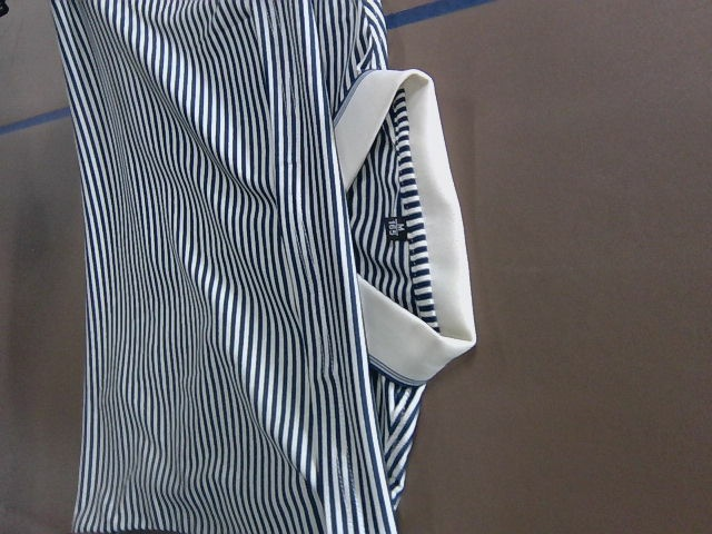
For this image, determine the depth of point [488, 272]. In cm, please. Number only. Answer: 28.1
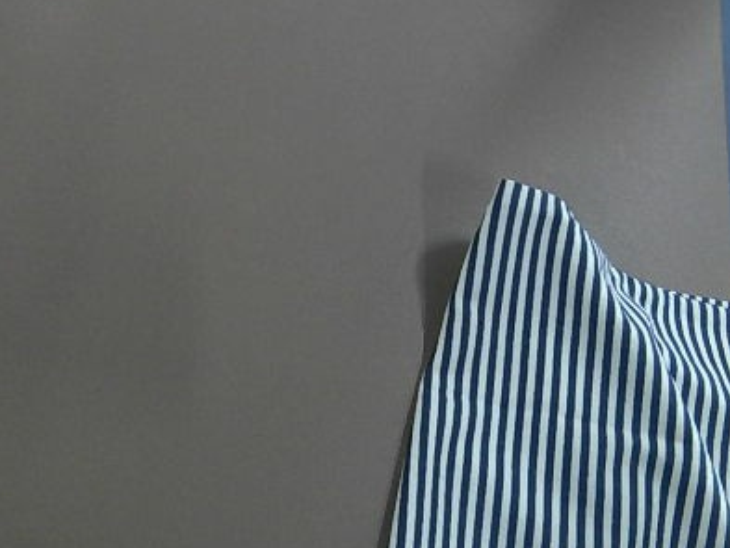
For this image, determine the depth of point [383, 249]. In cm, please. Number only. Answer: 35.2
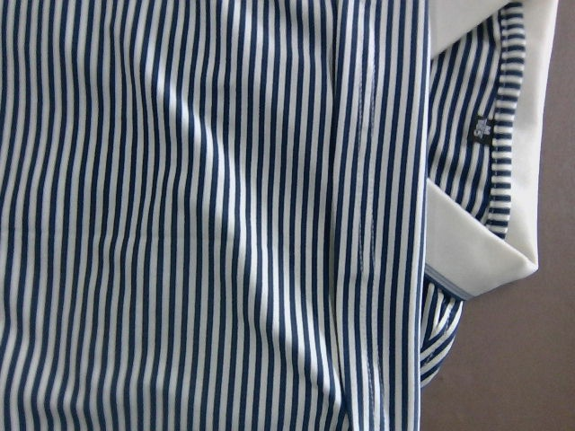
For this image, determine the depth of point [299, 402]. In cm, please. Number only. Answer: 20.6
